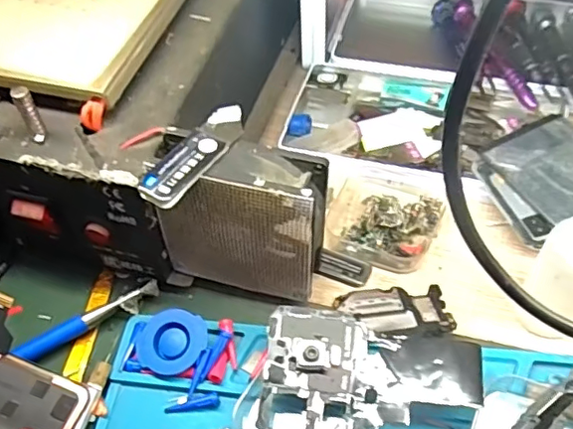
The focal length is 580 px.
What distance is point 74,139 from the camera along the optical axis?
0.927 feet

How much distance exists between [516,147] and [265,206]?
18.5cm

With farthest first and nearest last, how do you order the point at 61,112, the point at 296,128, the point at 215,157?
the point at 296,128, the point at 61,112, the point at 215,157

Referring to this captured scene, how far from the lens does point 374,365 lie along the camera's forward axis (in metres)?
0.266

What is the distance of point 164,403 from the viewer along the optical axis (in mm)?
279

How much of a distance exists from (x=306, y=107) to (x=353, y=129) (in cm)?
3.8

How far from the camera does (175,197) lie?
0.821 feet

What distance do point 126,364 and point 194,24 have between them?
0.627 feet

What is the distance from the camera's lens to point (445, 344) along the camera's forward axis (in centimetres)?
27.0

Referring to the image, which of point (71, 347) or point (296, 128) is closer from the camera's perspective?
point (71, 347)

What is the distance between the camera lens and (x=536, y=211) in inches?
13.29

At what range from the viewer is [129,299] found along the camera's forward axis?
31.3 centimetres

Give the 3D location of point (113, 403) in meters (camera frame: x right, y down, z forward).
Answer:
(-0.088, 0.097, 0.280)

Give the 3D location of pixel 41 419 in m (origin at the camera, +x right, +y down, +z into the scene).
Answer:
(-0.119, 0.100, 0.264)

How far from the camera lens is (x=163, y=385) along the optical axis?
0.284 meters

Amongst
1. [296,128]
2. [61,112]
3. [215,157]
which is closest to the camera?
[215,157]

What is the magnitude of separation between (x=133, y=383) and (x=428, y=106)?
0.267m

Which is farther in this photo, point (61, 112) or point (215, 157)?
point (61, 112)

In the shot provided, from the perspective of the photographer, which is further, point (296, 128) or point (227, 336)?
point (296, 128)

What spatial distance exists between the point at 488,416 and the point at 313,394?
0.084 metres

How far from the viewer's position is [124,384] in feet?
0.939

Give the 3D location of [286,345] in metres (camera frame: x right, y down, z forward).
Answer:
(0.000, 0.064, 0.273)

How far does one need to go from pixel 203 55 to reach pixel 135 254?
11.2 centimetres
